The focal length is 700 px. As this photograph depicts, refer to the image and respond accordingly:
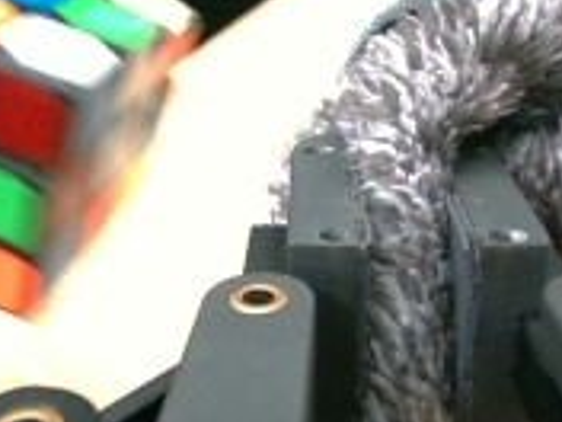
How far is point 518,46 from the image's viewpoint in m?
0.092

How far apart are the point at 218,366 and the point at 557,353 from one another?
0.106 feet

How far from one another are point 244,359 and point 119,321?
0.303 m

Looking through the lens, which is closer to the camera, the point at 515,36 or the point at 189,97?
the point at 515,36

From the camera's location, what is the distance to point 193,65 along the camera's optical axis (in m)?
0.614

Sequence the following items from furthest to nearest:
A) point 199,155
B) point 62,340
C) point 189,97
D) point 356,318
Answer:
point 189,97
point 199,155
point 62,340
point 356,318

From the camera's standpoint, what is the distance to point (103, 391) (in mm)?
318

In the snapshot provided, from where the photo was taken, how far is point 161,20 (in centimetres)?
14.6

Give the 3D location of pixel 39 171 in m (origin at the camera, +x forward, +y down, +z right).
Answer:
(0.123, -0.007, -0.041)

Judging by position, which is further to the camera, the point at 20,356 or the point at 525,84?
the point at 20,356

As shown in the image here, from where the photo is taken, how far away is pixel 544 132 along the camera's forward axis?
0.335ft

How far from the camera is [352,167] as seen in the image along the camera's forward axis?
0.296 feet

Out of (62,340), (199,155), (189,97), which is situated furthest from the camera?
(189,97)

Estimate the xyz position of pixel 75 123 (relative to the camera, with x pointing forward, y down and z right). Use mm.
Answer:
(118, -15, -34)

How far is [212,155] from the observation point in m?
0.459

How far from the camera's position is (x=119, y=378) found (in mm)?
321

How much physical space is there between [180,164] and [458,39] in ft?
1.264

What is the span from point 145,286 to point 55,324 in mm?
51

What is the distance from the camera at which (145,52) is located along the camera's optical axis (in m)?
0.136

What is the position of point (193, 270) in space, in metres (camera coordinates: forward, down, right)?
(0.365, 0.030, -0.044)

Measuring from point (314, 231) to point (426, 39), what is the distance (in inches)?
1.28

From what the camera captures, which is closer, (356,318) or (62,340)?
(356,318)

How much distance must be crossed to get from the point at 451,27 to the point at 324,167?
2.6 centimetres
